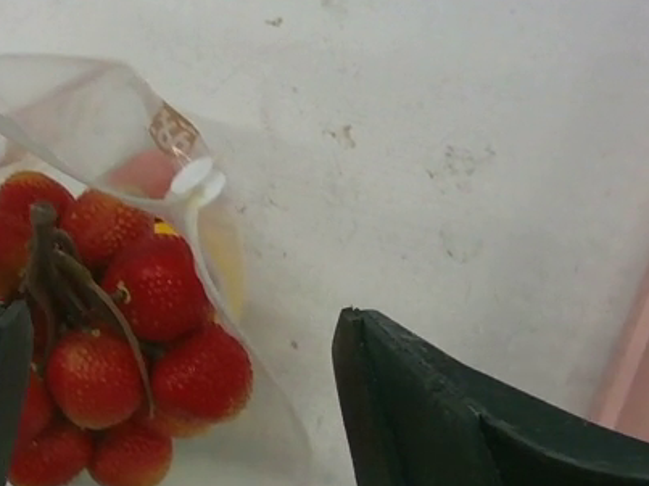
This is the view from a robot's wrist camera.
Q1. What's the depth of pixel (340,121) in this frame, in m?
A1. ~0.425 m

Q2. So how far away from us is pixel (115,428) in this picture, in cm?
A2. ~27.1 cm

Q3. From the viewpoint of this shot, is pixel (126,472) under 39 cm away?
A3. yep

